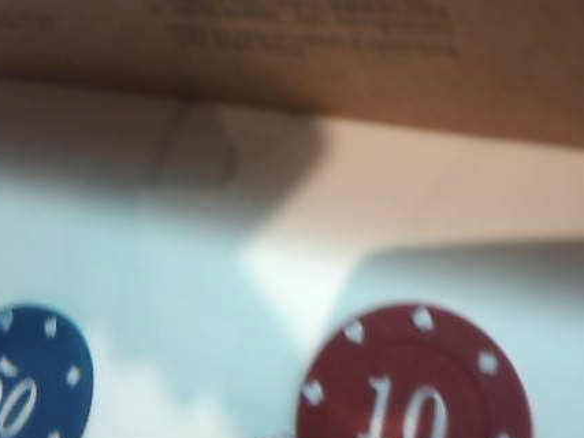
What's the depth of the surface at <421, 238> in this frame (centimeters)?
11.1
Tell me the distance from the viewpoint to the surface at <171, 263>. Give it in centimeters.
12.9
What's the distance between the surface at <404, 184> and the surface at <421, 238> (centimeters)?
1.1
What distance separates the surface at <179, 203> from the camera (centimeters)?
13.3
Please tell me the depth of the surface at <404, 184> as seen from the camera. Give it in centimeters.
11.5
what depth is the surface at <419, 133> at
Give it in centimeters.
11.7
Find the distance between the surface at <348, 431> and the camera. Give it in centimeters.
10.4
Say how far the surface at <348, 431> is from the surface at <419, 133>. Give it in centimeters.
5.5
